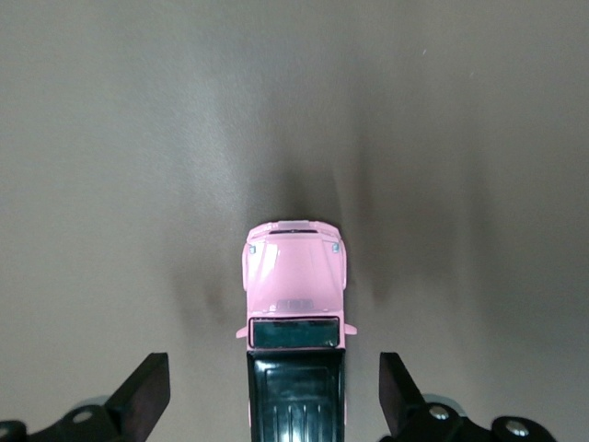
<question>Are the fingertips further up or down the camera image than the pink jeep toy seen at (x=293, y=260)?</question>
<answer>down</answer>
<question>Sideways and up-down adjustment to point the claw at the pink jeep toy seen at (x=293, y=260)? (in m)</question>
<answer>right by 0.009 m, up by 0.048 m</answer>
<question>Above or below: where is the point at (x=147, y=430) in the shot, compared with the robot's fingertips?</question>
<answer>below</answer>
